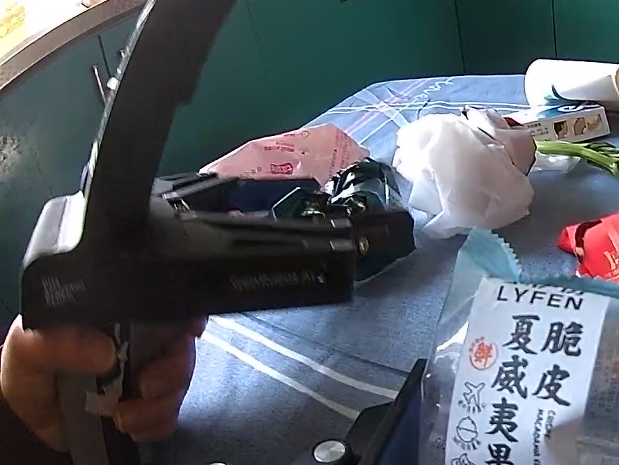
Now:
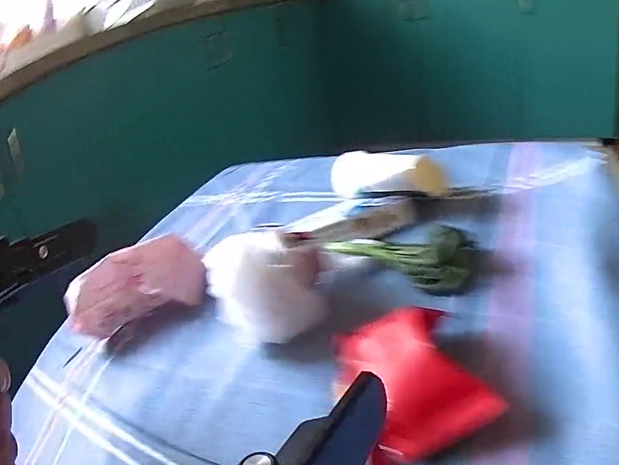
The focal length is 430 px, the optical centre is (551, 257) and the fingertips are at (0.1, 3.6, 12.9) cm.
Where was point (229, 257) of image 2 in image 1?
[425, 134]
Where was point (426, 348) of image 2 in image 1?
out of view
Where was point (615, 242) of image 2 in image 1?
out of view
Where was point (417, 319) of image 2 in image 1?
out of view
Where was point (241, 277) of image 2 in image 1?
[444, 155]
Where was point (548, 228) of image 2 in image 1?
out of view
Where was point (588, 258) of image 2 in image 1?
out of view
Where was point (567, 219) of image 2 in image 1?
out of view
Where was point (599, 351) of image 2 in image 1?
out of view
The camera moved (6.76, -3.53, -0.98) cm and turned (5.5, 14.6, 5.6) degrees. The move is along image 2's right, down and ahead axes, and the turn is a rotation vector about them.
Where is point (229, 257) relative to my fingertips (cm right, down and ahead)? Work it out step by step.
In image 1: (425, 134)
Lens distortion: too large to triangulate
Estimated depth ≈ 19.6 cm
Right of the camera ≈ -18.5 cm
Down from the camera ≈ 0.0 cm
From the fingertips = (right, down, depth) − fingertips = (-18.5, 0.0, 19.6) − (0.1, 3.6, 12.9) = (-18.6, -3.6, 6.7) cm
Would closing now pinch that exact spot? no
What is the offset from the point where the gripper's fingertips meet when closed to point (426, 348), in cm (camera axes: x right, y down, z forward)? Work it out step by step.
In image 1: out of view, so can't triangulate
Estimated depth ≈ 18.7 cm
Right of the camera ≈ -5.7 cm
Down from the camera ≈ 4.1 cm
From the fingertips = (right, down, depth) − fingertips = (-5.7, 4.1, 18.7) − (0.1, 3.6, 12.9) = (-5.8, 0.5, 5.8) cm
Would closing now pinch that exact spot? no
